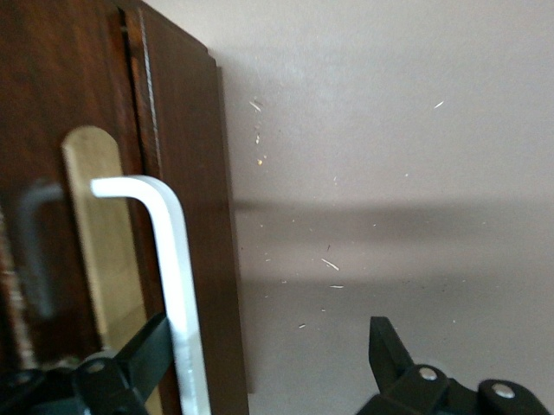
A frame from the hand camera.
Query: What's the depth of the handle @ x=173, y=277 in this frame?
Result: 0.137 m
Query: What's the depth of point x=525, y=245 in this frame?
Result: 0.255 m
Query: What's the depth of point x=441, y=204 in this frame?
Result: 0.259 m
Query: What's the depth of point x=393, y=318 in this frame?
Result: 0.286 m
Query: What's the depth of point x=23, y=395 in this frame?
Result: 0.095 m
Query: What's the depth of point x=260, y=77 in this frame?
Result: 0.263 m
